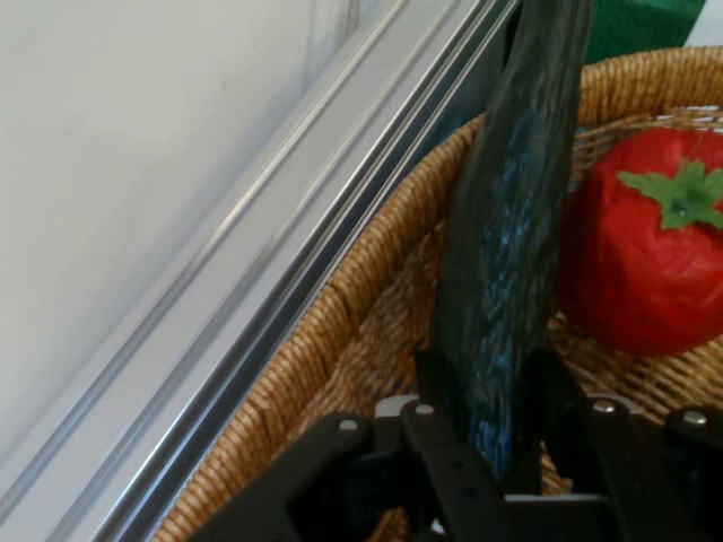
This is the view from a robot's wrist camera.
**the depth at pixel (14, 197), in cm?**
29.7 cm

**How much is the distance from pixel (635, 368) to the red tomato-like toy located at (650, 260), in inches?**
2.6 in

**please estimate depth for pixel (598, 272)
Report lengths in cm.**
21.8 cm

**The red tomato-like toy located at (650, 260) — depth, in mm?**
207 mm

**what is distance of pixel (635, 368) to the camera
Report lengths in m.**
0.257 m

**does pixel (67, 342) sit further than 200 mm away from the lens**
Yep

